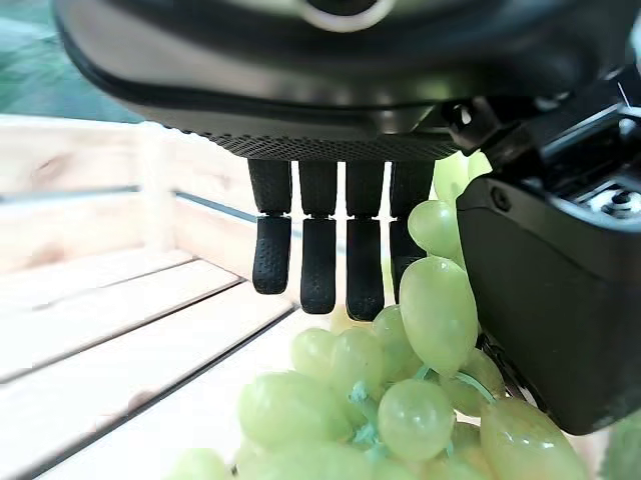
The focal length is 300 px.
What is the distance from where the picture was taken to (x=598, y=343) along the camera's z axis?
2.07 inches

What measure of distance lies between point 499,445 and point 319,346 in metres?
0.055

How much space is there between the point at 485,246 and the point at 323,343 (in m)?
0.060

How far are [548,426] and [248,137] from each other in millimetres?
95

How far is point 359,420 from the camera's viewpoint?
81 millimetres

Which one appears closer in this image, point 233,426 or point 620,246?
point 620,246

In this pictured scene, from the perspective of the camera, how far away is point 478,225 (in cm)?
6.9

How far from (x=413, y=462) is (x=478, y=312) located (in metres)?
0.040

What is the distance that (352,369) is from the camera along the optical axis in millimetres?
86

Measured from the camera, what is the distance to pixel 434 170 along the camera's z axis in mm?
125

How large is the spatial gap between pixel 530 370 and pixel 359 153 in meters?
0.069

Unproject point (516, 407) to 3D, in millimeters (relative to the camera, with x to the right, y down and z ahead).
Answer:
(43, 38, 73)

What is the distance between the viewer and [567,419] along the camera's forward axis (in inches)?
2.66

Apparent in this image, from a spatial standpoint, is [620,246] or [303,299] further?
[303,299]

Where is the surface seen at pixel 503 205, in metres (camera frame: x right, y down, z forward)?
(0.033, -0.009, 0.060)

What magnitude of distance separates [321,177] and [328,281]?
0.047 meters

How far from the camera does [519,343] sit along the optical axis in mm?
71

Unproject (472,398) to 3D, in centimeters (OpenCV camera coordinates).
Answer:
(3.7, 4.1, 8.3)

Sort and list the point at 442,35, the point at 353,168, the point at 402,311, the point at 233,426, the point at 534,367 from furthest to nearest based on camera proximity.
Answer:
1. the point at 233,426
2. the point at 353,168
3. the point at 402,311
4. the point at 534,367
5. the point at 442,35

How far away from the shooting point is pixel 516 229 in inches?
2.33

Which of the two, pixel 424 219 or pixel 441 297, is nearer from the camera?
pixel 441 297

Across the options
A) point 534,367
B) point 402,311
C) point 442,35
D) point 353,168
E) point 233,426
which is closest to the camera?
point 442,35

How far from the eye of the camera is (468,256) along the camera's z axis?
7.7 cm
